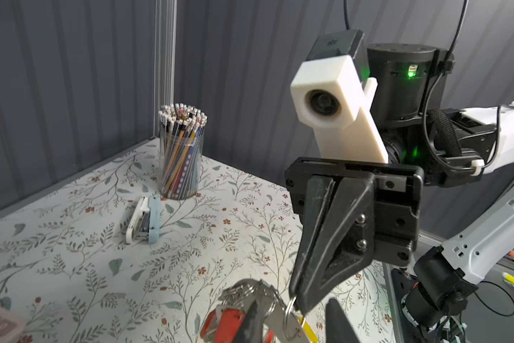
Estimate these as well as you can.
### If the floral table cover at <114, 304> were slid sideways to the farther side edge of the photo, which edge would it reach, left or right? Format: JSON
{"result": "right"}

### For the floral table cover at <114, 304> to come early in a sideways sweep across the picture, which side should the sweep start on, right or left? Format: JSON
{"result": "left"}

